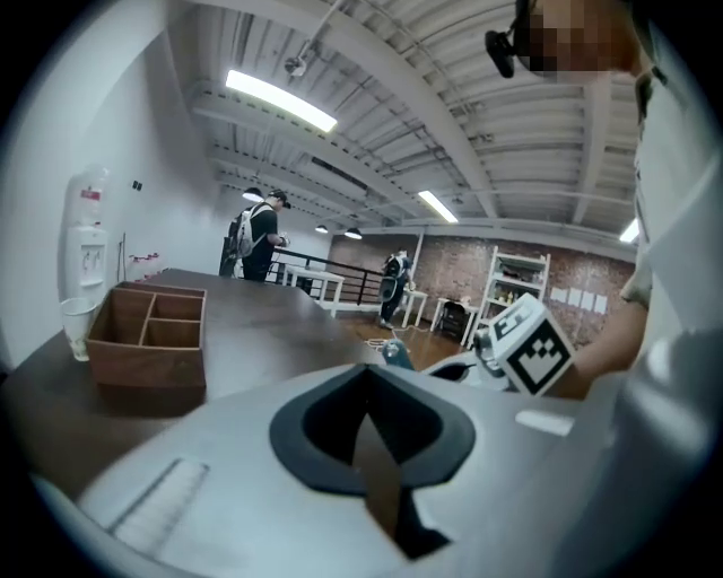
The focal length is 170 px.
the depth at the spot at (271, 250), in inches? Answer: 64.4 in
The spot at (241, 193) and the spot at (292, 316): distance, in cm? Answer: 590.9 cm
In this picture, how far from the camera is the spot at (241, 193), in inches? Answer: 168.7 in
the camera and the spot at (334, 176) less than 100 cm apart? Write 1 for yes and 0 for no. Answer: 0
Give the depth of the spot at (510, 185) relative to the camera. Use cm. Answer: 208.9 cm
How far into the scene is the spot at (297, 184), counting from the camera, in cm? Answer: 379.6 cm
